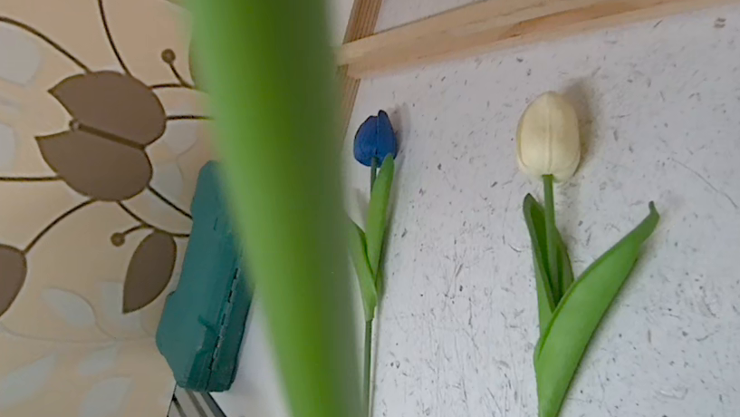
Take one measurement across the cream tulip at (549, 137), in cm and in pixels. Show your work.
Real size: about 4.1 cm
Opposite edges: (549, 92), (549, 175)
Size in the image = 175 - 92 = 83 px
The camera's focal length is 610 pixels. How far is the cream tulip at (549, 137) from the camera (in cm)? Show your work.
Depth = focal length * real size / size in the image = 610 * 4.1 / 83 = 30.1 cm
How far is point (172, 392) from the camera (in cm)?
86.5
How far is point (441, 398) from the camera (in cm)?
38.4
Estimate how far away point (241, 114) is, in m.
0.040
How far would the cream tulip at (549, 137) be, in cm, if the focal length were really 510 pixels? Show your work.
Depth = focal length * real size / size in the image = 510 * 4.1 / 83 = 25.2 cm
